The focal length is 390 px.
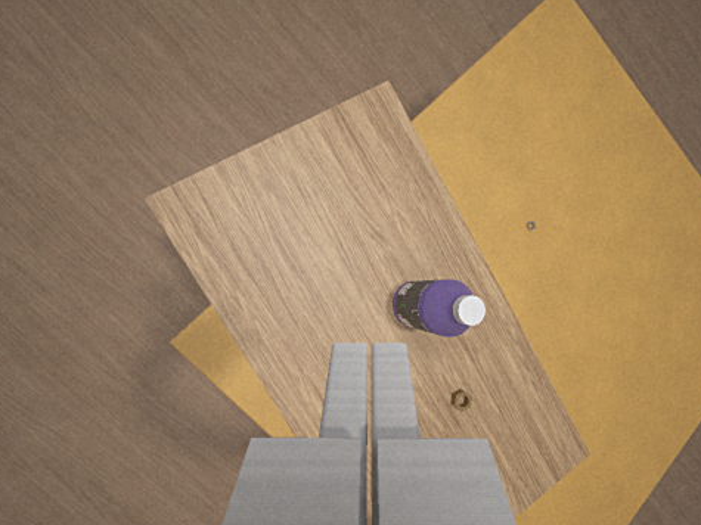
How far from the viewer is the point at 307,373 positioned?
0.510m

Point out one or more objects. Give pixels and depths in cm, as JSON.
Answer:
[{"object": "bottle", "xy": [437, 307], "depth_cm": 41.4}, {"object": "nut", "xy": [465, 400], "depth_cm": 54.6}]

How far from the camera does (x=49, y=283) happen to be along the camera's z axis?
3.458 ft

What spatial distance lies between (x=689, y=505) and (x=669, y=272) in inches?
56.93

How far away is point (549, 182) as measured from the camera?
1.985ft

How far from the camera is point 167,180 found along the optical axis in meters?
1.128

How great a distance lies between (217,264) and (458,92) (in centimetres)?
42.6

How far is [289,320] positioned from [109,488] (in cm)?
94.3

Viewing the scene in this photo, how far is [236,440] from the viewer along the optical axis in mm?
1114

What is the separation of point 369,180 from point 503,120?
239 millimetres

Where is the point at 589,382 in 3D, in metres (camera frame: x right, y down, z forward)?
(0.386, 0.195, 0.597)

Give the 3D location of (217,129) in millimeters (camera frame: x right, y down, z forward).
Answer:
(-381, -384, 1165)

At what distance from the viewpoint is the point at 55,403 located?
1.036 meters

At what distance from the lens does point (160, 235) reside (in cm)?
111.4

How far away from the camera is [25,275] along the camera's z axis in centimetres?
104.5
